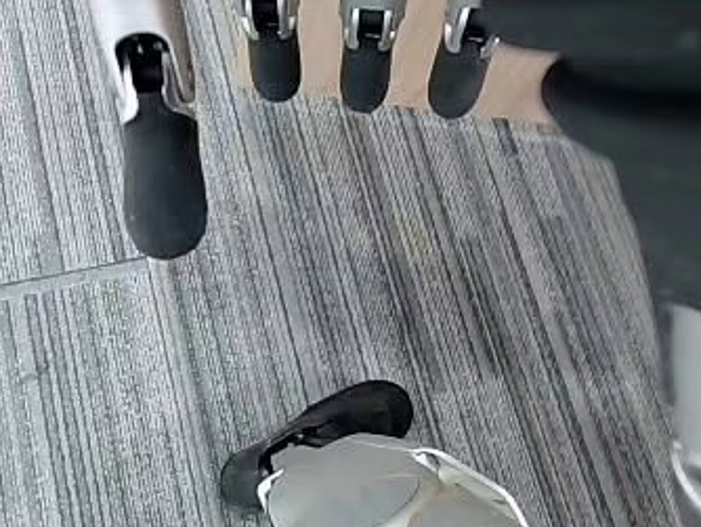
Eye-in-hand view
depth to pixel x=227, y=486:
21.9 inches
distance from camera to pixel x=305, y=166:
25.5 inches
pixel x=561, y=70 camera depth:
2.7 inches
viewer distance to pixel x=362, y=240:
25.3 inches
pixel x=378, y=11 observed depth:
6.3 inches
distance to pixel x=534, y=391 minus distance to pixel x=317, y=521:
12.8 inches
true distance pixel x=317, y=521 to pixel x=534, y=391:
14.8 inches
